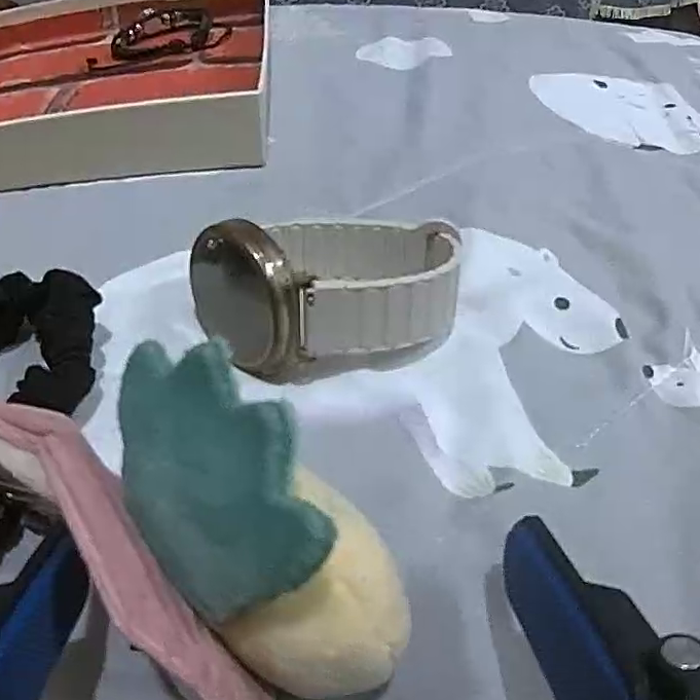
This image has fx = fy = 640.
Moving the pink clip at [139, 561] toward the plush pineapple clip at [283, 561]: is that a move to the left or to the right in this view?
Right
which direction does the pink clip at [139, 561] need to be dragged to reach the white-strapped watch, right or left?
Right
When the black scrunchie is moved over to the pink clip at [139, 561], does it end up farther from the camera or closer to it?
Closer
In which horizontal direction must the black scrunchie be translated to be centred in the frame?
Right
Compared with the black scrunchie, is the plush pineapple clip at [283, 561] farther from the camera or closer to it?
Closer
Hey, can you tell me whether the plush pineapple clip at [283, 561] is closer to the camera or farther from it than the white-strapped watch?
Closer
